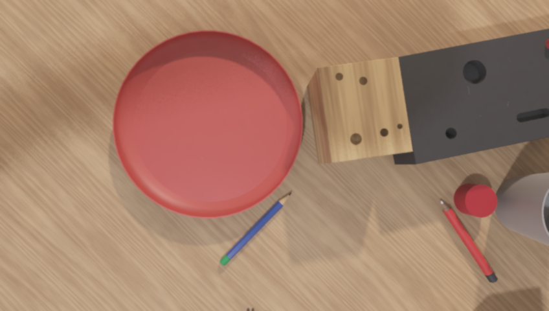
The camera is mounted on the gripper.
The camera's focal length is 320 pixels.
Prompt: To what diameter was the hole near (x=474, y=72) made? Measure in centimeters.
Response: 2.2 centimeters

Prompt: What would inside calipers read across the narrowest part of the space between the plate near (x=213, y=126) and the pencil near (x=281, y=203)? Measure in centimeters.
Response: 1.5 centimeters

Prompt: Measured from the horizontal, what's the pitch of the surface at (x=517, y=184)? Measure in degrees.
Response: 83°

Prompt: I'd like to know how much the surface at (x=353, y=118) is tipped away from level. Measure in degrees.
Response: 0°

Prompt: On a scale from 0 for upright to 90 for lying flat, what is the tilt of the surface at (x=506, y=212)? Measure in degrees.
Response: 7°

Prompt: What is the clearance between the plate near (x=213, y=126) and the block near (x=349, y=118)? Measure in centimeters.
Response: 1.2 centimeters

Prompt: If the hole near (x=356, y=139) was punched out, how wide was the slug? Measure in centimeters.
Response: 1.0 centimeters

